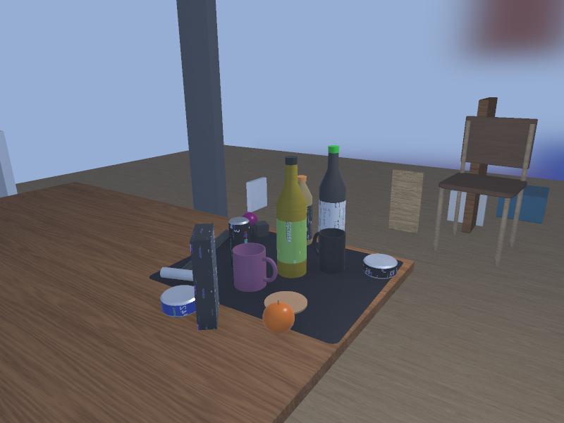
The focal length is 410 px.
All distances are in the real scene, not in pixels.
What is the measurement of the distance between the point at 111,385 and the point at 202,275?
23.7cm

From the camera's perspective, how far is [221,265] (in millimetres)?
1103

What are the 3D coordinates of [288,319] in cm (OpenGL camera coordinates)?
(1.3, -20.8, -78.2)

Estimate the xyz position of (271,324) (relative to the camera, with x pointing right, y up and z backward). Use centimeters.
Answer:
(-2.0, -21.6, -77.8)

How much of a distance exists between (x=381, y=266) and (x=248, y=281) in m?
0.33

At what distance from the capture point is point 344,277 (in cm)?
102.8

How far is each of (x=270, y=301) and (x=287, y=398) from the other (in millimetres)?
289

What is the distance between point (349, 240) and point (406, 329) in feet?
3.61

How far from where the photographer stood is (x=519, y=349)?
1.73 metres

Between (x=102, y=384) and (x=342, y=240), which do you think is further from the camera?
(x=342, y=240)

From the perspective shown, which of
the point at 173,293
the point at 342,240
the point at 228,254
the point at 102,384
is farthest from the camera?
the point at 228,254

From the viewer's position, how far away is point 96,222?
145.1 cm

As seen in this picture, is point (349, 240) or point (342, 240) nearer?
point (342, 240)

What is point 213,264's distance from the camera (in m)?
0.80

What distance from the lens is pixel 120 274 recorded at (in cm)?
105.9

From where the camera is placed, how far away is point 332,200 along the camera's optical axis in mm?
1124

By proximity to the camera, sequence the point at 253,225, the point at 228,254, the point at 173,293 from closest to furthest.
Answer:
the point at 173,293
the point at 228,254
the point at 253,225

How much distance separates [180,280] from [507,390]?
4.235ft

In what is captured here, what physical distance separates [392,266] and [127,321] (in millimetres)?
623

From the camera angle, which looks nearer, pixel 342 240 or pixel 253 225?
pixel 342 240

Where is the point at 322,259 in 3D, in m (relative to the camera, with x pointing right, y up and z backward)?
(0.104, -0.122, -1.048)

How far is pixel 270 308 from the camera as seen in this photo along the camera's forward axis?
2.597ft

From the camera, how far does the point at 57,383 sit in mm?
680
